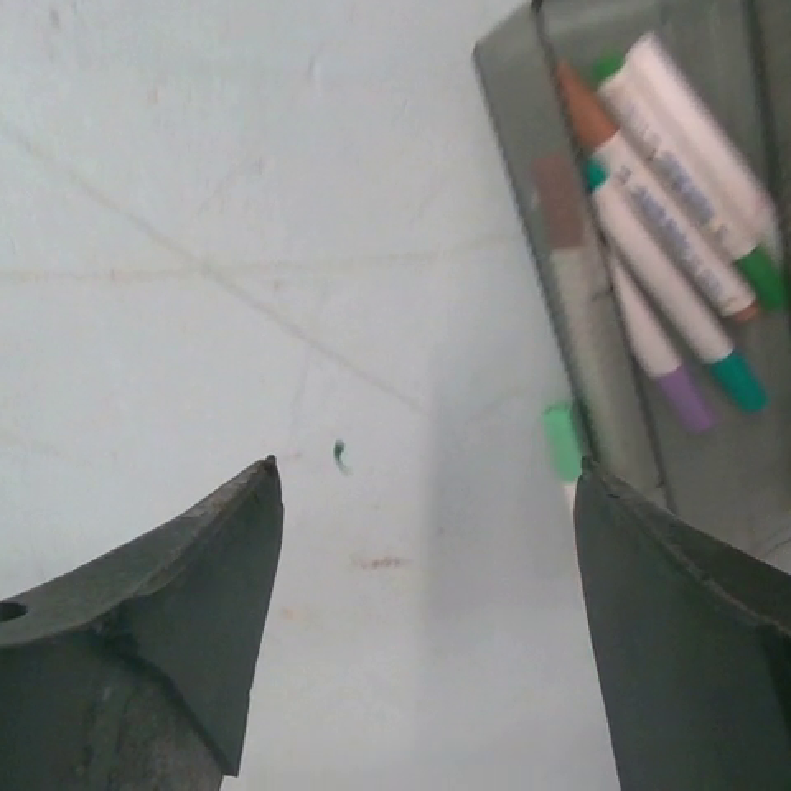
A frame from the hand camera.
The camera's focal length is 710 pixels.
The green cap near (561, 421), left of the hand or right of it? Right
Is the gripper going to be short of the green cap near (561, 421) even after moving 0.18 meters in the direction it points? No
